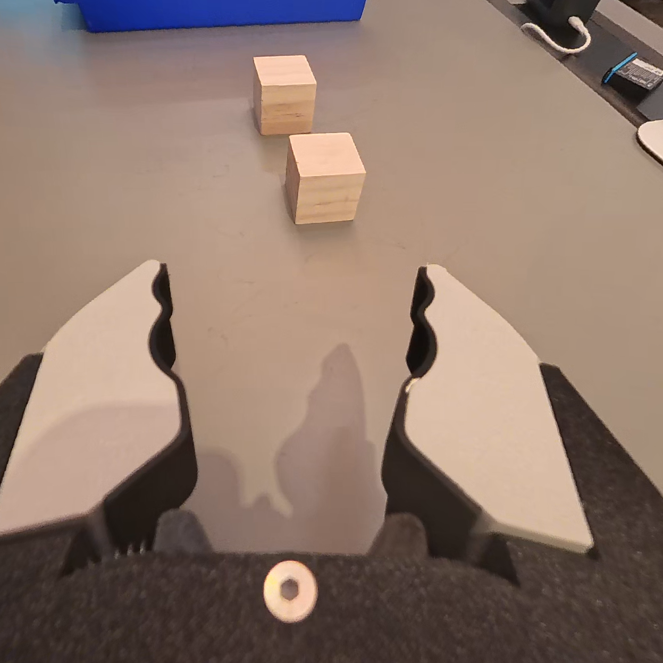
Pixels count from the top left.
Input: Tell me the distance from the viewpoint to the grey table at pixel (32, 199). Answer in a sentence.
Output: The estimated depth of the grey table at pixel (32, 199) from the camera is 24.2 centimeters.
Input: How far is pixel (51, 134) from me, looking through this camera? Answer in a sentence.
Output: The z-distance from the camera to pixel (51, 134) is 27.4 centimeters.
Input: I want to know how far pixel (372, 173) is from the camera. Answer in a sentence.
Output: Pixel (372, 173) sits 30.0 centimeters from the camera.
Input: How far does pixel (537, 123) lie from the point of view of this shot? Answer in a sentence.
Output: Pixel (537, 123) lies at roughly 35.9 centimeters from the camera.
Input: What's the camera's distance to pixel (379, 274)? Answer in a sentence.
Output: The range from the camera to pixel (379, 274) is 25.3 centimeters.
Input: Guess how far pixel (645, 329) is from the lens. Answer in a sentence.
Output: Pixel (645, 329) appears at a camera distance of 26.1 centimeters.
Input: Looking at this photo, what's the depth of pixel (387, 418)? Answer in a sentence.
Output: From the lens, pixel (387, 418) is about 21.0 centimeters away.
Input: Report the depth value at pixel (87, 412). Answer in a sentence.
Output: The distance from the camera to pixel (87, 412) is 7.3 centimeters.
